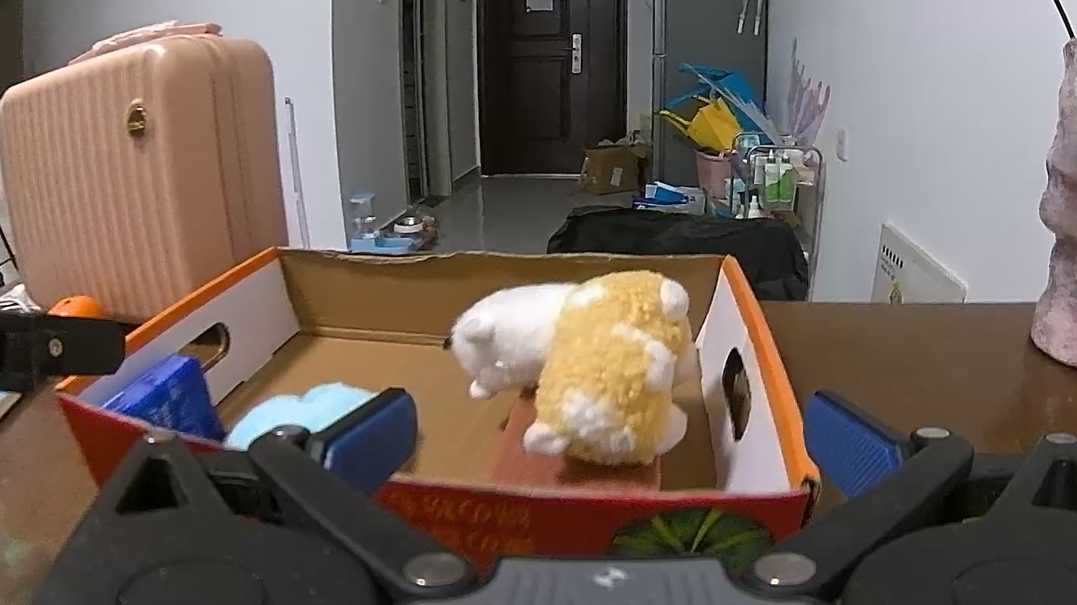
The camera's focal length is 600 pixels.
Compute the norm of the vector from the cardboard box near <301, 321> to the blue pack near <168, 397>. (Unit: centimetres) It comes to 17.4 cm.
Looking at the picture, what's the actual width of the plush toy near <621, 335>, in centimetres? Approximately 5.3 cm.
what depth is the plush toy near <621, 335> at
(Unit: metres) Its depth is about 0.231 m.
